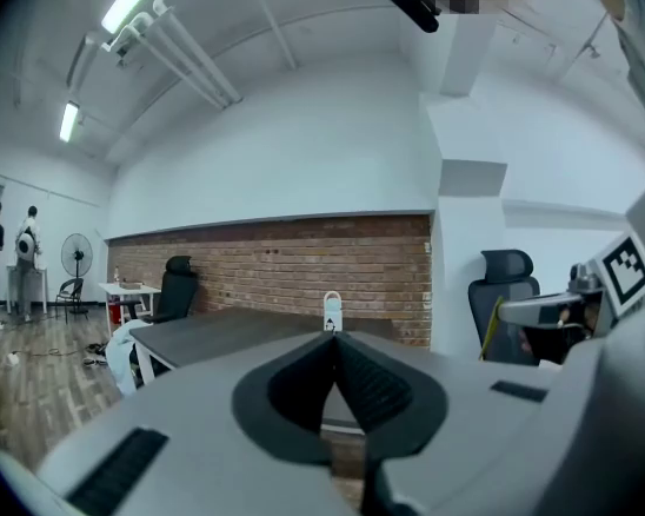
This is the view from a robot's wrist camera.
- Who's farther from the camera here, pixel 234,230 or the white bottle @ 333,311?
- pixel 234,230
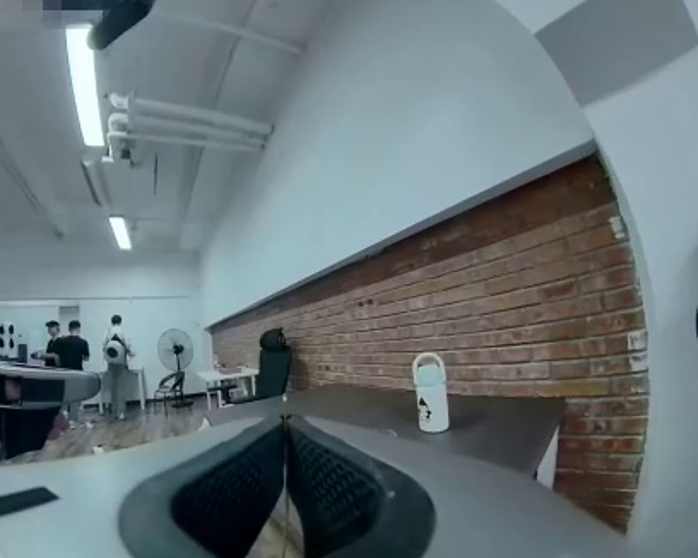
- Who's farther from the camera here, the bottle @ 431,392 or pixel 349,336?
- pixel 349,336
